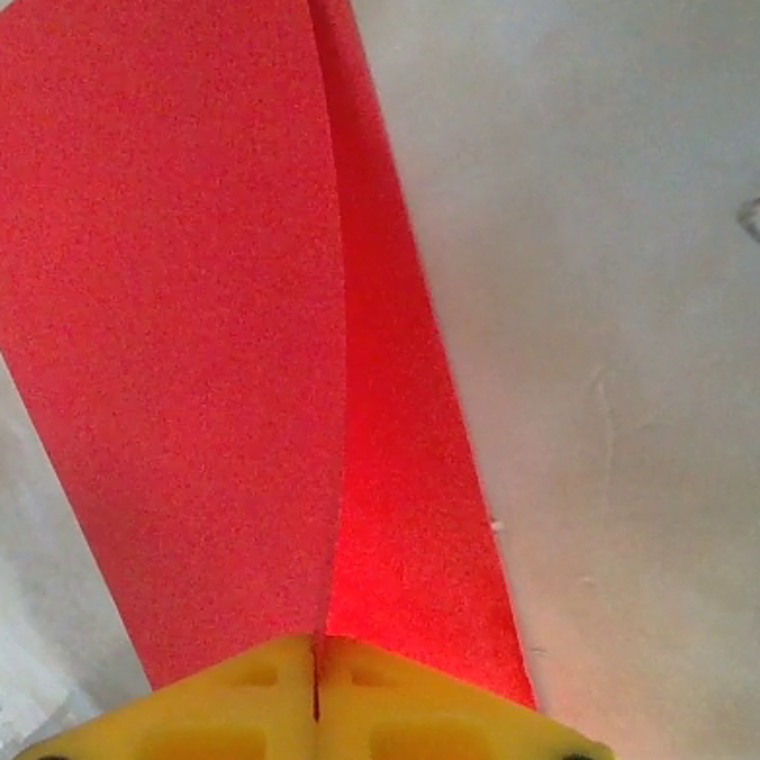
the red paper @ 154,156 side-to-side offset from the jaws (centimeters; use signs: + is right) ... -2
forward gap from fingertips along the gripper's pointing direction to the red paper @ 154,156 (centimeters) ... 3
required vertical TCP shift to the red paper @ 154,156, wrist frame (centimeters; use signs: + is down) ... -6
